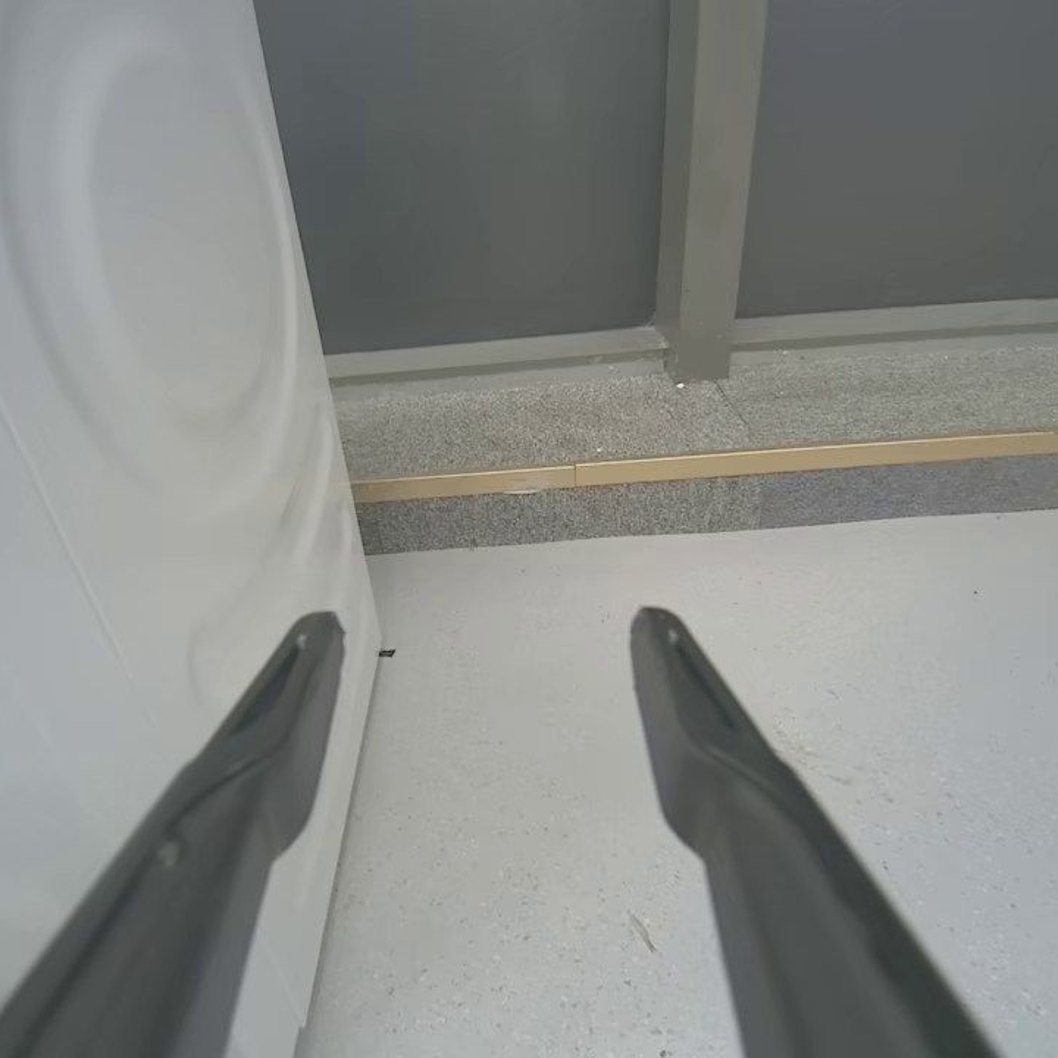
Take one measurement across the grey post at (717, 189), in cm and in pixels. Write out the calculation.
True size ≈ 10.6 cm
Endpoints: (663, 186), (748, 192)
Size in pixels = √((748 - 663)² + (192 - 186)²) = 85 px
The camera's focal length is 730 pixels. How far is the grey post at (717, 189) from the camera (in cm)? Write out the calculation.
Distance from the camera = focal length × true size / size in pixels = 730 × 10.6 / 85 = 91.0 cm
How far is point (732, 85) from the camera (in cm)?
84.4
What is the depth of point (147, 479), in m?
0.316
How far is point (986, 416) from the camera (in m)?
0.906
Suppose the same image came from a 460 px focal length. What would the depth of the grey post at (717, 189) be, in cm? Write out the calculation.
Distance from the camera = focal length × true size / size in pixels = 460 × 10.6 / 85 = 57.4 cm
